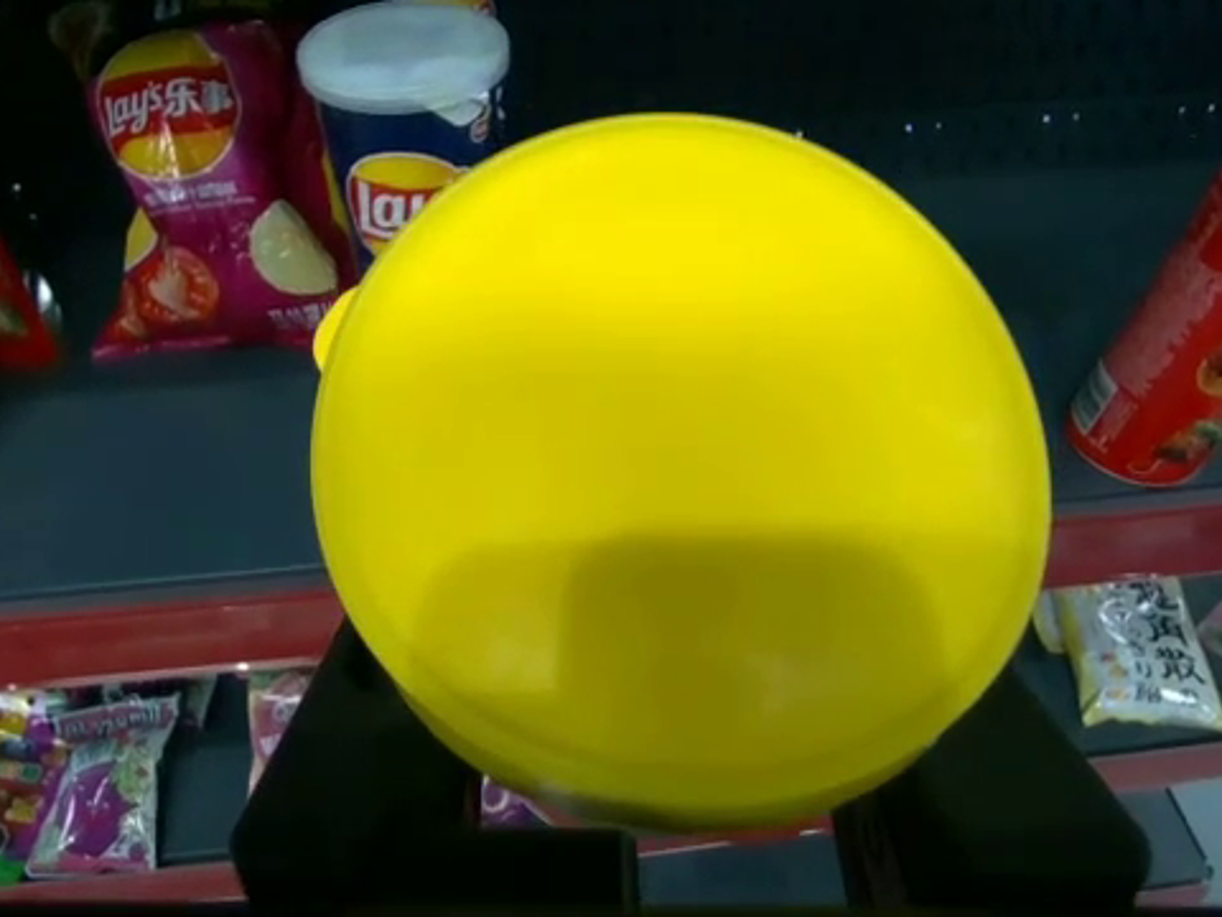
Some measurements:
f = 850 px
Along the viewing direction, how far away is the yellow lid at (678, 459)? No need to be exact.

7 cm

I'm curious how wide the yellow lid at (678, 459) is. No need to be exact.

6 cm

